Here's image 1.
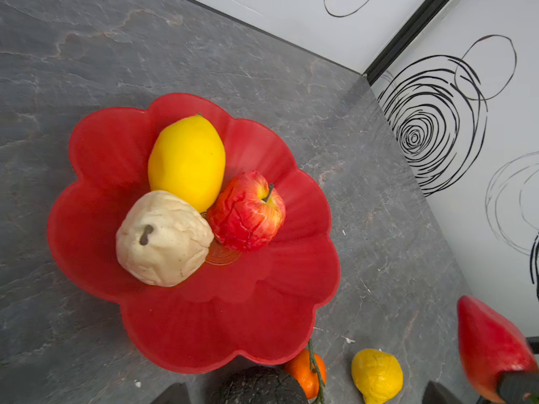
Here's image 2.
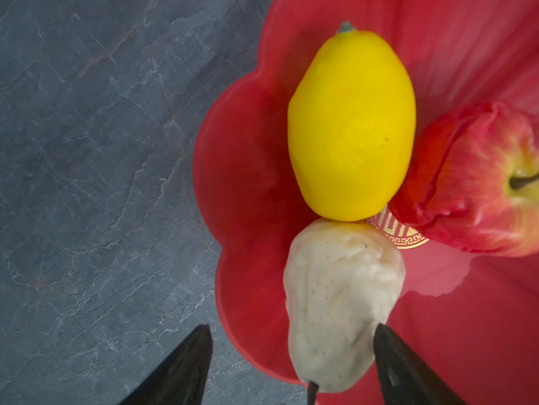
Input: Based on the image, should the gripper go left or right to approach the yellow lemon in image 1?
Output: Left
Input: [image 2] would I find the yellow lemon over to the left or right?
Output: Right
